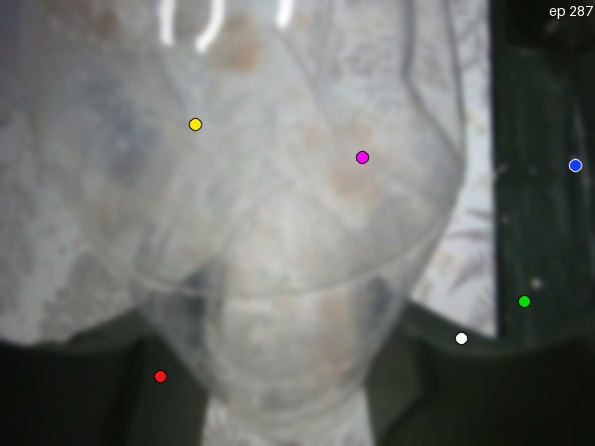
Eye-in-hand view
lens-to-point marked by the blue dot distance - 29cm
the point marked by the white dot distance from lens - 7cm
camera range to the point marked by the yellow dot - 32cm
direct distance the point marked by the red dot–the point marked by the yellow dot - 27cm
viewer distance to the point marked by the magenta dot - 32cm
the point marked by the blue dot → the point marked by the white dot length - 30cm
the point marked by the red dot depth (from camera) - 8cm
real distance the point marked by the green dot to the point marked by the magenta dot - 17cm
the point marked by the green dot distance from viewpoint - 27cm
